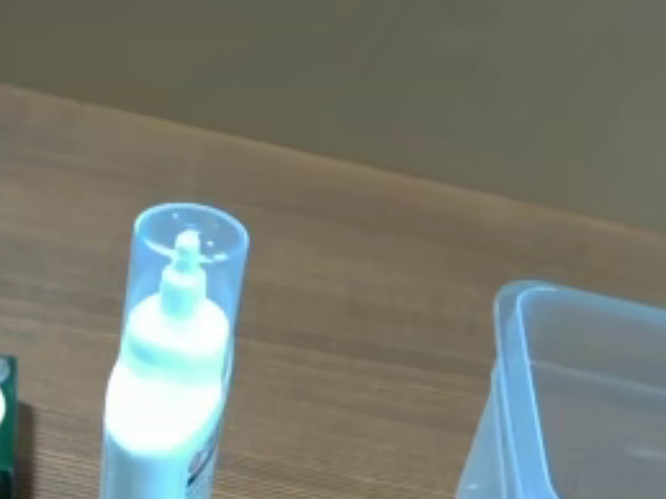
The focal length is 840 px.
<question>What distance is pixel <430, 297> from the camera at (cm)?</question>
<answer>Approximately 47.5 cm</answer>
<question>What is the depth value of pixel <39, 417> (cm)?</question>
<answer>Approximately 33.5 cm</answer>
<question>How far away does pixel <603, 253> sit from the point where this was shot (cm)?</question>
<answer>Approximately 57.2 cm</answer>
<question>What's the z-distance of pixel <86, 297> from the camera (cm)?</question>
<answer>Approximately 41.0 cm</answer>
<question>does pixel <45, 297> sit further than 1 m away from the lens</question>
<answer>No</answer>
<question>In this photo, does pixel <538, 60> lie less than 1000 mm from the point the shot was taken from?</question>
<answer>Yes</answer>
